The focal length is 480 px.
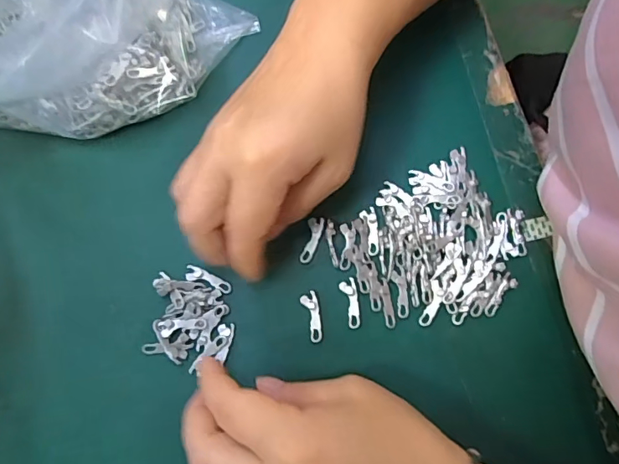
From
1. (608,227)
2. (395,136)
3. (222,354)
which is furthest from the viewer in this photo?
(395,136)

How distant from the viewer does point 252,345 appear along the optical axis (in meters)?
0.278

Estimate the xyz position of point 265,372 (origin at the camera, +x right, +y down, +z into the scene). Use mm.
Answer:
(-25, 80, 274)

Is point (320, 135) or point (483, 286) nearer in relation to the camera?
point (320, 135)

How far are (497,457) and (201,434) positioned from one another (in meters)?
0.165

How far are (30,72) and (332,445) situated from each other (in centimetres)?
21.6

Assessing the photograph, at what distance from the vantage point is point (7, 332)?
280 mm

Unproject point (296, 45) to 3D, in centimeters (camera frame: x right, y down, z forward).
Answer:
(-0.6, -9.0, 23.3)

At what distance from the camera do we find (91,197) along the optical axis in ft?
0.964

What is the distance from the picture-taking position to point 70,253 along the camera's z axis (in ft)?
0.943

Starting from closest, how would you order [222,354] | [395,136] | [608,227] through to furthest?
[608,227] < [222,354] < [395,136]

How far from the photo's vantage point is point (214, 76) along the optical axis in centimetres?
31.0

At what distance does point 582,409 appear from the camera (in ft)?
0.904

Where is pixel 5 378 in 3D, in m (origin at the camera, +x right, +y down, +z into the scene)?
(-0.174, 0.084, 0.275)

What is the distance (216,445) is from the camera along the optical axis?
21.9 centimetres

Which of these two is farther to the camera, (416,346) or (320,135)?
(416,346)

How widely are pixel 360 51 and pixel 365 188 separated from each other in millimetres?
89

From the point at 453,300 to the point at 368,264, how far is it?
54mm

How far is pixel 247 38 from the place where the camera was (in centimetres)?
31.9

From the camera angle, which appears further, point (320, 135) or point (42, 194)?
point (42, 194)

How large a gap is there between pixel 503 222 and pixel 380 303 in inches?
3.53

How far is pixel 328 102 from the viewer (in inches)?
8.94
